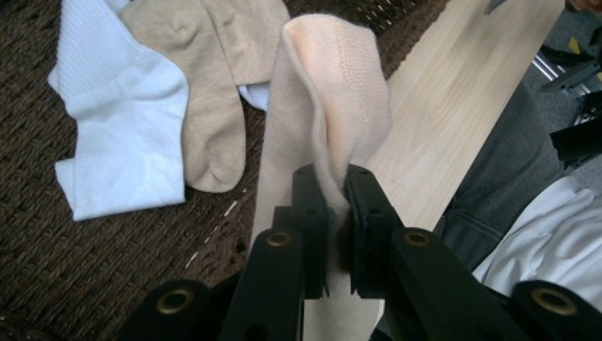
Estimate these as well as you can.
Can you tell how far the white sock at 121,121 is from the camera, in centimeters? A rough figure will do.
roughly 24 cm

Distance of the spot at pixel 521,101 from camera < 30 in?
yes

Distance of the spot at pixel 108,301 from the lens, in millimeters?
roughly 243 mm

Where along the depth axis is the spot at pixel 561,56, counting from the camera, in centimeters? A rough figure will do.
roughly 110 cm

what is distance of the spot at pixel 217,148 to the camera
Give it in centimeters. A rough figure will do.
roughly 26 cm

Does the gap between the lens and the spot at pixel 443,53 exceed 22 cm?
yes

